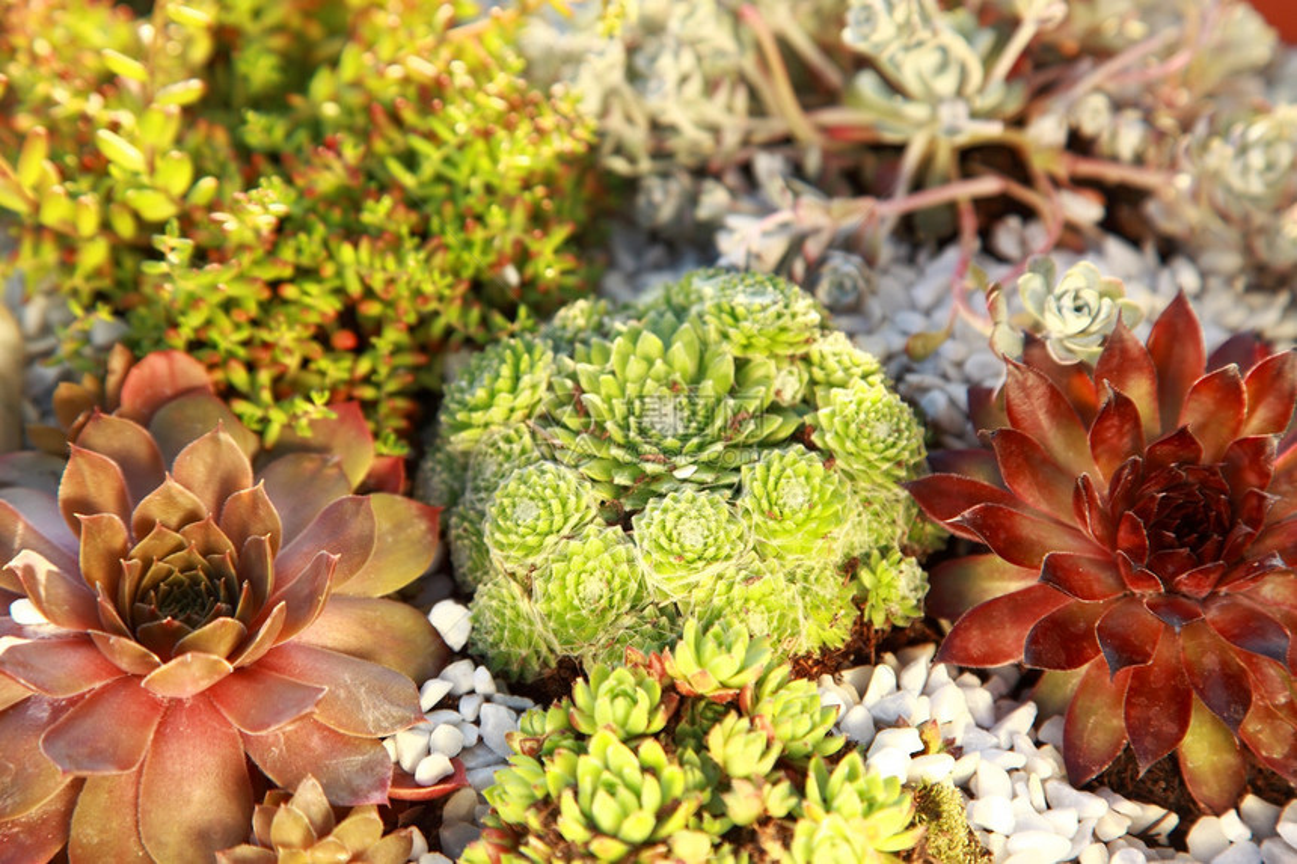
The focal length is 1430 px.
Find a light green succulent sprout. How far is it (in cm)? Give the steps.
Position in the image: (677, 472)
Opposite edges: (442, 490), (922, 450)
Size in pixels = √((922 - 442)² + (490 - 450)²) = 482 px
Real size ≈ 10.8 cm
Depth = focal length × real size / size in pixels = 1430 × 10.8 / 482 = 32.0 cm
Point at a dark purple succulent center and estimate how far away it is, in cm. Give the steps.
Position in the image: (1184, 517)
Opposite edges: (1166, 581), (1196, 465)
Size in pixels = √((1196 - 1166)² + (581 - 465)²) = 120 px
Real size ≈ 2.5 cm
Depth = focal length × real size / size in pixels = 1430 × 2.5 / 120 = 29.8 cm
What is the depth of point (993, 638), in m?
0.307
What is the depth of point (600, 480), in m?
0.320
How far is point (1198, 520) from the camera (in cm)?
30.1
